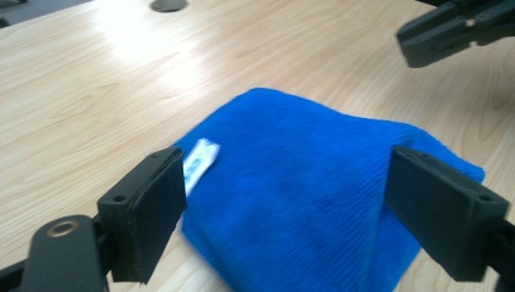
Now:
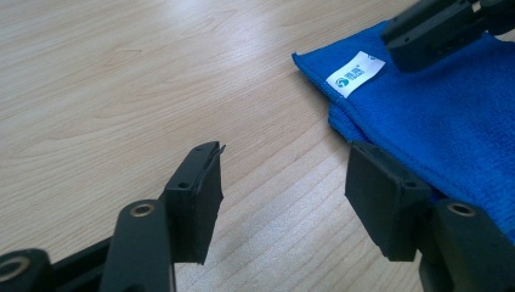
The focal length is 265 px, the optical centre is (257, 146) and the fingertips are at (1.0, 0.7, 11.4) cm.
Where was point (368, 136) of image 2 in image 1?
[207, 238]
